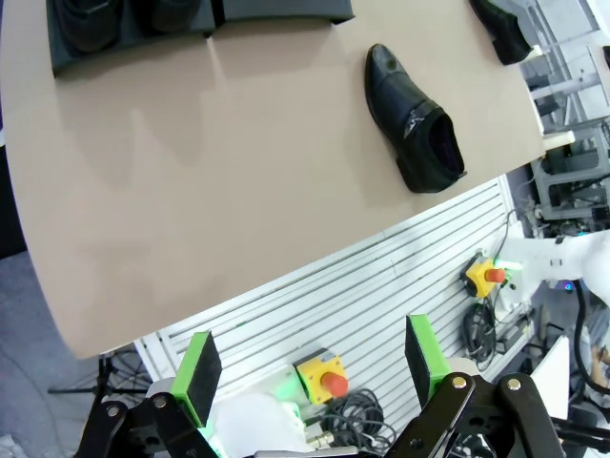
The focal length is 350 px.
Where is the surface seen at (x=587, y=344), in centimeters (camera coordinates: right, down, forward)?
(194.0, 76.4, 173.7)

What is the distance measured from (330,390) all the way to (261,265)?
0.854ft

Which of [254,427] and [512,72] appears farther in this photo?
[512,72]

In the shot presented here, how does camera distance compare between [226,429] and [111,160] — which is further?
[226,429]

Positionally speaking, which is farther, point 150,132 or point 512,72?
point 512,72

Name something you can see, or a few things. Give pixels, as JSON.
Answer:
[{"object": "stand", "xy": [276, 10]}]

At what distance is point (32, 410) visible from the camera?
3.003 feet

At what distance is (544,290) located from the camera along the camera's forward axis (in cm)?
237.6

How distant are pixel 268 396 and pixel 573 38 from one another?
4801 mm

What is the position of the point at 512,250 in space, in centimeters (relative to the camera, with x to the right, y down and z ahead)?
(56.8, 4.5, 84.3)

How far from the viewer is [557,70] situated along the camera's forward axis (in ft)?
10.56

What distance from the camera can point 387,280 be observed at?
726mm

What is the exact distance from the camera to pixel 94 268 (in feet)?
1.21

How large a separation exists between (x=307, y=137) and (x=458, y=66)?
17.84 inches

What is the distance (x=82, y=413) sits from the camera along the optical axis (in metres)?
1.01

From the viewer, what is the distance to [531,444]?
6.4cm

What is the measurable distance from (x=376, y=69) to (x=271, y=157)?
0.24 meters

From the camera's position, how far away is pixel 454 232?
0.82 meters
